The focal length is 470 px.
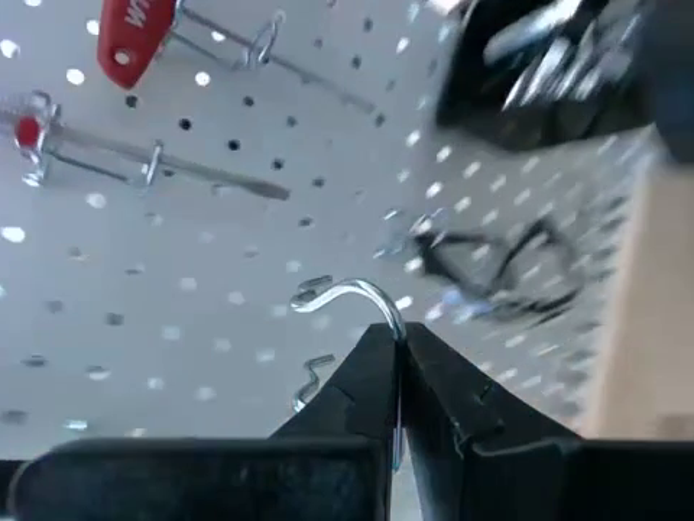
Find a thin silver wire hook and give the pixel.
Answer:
[382, 301]

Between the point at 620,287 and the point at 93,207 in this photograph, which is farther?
the point at 620,287

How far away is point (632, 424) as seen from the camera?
1.093 ft

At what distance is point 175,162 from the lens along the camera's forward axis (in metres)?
0.220

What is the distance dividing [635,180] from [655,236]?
0.053 m

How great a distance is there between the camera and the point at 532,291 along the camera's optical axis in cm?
33.4

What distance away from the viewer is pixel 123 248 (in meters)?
0.212

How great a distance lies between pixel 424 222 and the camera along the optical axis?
0.287m

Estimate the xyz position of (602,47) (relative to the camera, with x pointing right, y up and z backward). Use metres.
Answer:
(0.124, 0.104, -0.223)

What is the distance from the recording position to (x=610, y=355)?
14.28 inches

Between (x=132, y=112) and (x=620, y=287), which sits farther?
(x=620, y=287)

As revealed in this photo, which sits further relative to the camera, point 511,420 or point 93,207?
point 93,207

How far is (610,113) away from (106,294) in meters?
0.259

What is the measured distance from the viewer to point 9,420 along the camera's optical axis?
19.4cm

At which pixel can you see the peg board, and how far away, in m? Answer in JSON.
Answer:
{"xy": [182, 261], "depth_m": 0.224}

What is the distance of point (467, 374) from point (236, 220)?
0.179 meters

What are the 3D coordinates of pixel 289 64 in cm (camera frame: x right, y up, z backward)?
(-2.9, 10.1, -24.2)

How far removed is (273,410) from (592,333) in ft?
0.867

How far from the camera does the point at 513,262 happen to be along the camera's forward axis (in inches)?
12.75

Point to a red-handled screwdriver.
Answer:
(31, 123)
